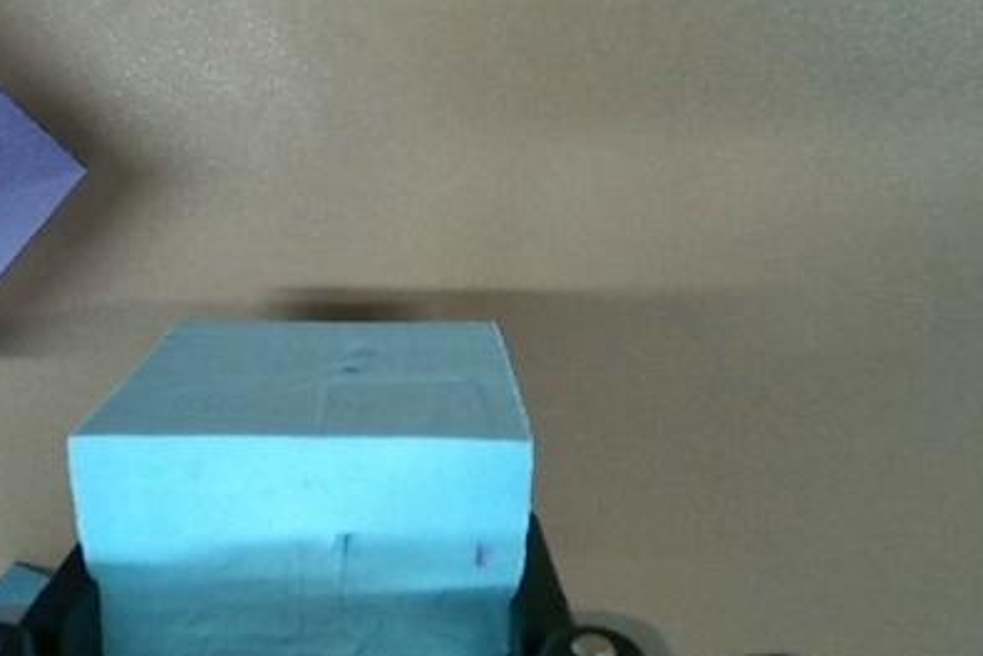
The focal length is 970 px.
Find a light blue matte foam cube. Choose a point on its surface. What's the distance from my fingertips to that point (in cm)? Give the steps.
Where the fingertips would meet: pixel (314, 590), depth ≈ 16.4 cm
Light blue matte foam cube: pixel (304, 503), depth ≈ 12.8 cm
Forward = object depth − fingertip depth = 12.8 − 16.4 = -3.6 cm
Right of the fingertips ≈ 0.1 cm
Down from the fingertips ≈ -2.6 cm
Distance = √(forward² + right² + down²) = √((-3.6)² + 0.1² + (-2.6)²) = 4.4 cm
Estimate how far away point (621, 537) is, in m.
0.215
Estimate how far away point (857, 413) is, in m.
0.204
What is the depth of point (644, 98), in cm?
19.8
